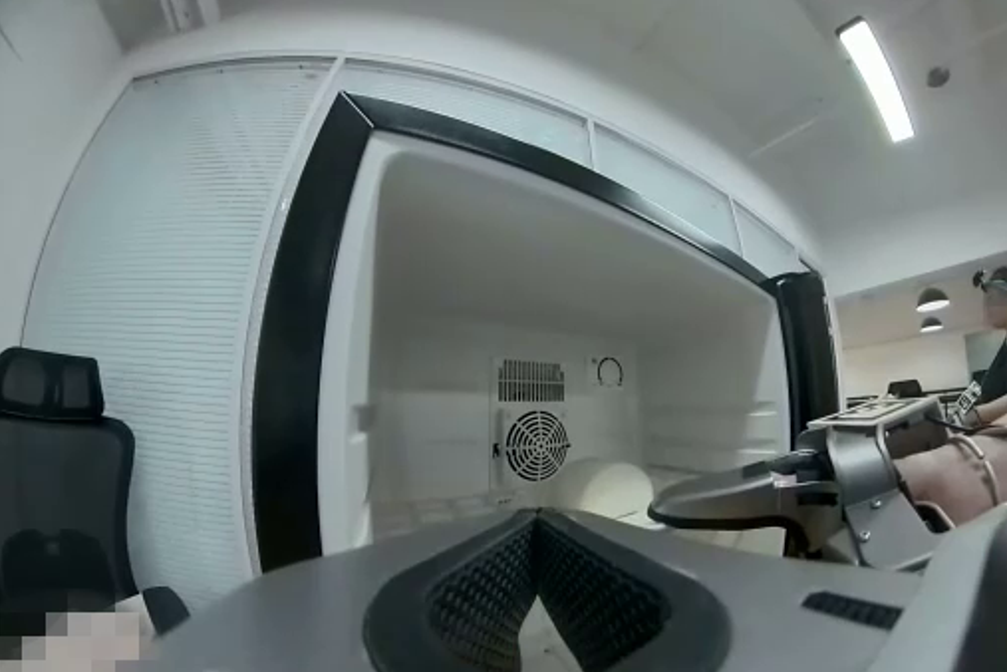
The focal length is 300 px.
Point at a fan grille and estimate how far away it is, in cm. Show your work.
Position in the image: (533, 444)
Endpoints: (525, 480), (547, 412)
Size in the image = √((547 - 525)² + (480 - 412)²) = 71 px
Real size ≈ 8.0 cm
Depth = focal length · real size / size in the image = 300 · 8.0 / 71 = 33.8 cm
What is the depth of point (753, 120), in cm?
166.2
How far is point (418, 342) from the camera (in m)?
0.283
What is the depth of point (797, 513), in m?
0.119
